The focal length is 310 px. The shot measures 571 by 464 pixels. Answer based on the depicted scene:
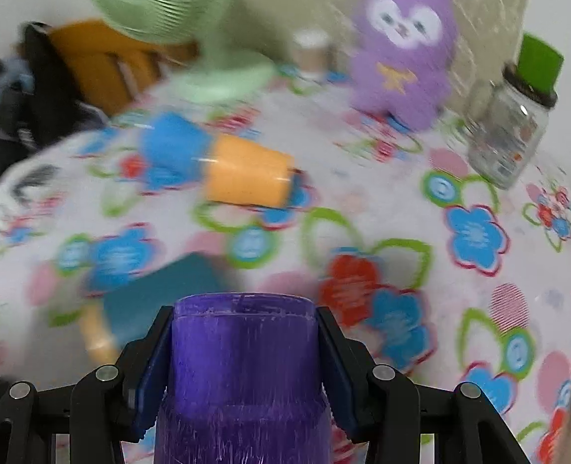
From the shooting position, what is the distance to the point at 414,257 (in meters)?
0.27

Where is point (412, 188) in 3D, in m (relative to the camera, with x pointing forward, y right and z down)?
(0.315, 0.141, -0.047)

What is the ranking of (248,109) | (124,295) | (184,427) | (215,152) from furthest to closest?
(248,109), (215,152), (124,295), (184,427)

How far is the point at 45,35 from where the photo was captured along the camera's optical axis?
575 mm

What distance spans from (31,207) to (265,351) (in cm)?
43.3

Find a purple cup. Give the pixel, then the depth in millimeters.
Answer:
[242,398], 75 millimeters

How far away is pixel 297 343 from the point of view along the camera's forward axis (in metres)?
0.09

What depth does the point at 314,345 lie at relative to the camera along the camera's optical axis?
3.72 inches

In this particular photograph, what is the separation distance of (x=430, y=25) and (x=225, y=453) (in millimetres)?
419

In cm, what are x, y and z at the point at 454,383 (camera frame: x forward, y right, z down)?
(20.2, 14.4, 12.2)

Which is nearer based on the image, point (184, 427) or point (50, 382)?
point (184, 427)

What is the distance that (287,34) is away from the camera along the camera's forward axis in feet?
1.46

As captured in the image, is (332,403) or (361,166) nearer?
(332,403)

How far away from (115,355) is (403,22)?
44.1 cm

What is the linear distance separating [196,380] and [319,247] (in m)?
0.21

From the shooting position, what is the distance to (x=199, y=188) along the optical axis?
32.3 centimetres

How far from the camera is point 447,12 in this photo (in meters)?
0.27

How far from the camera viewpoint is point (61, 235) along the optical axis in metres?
0.29
